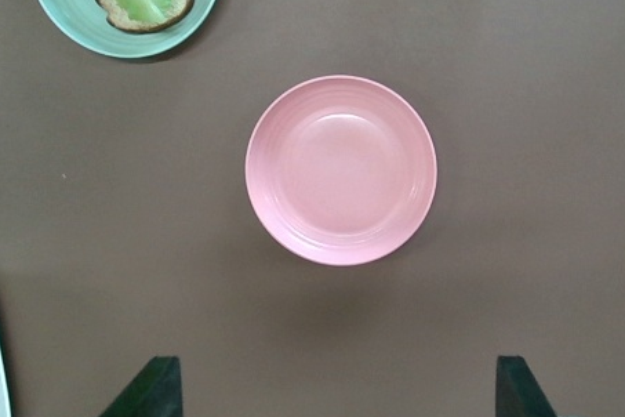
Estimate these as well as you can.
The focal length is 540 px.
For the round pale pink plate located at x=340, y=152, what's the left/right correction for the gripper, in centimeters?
2.7 cm left
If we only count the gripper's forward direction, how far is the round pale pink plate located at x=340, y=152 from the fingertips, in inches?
16.2 in
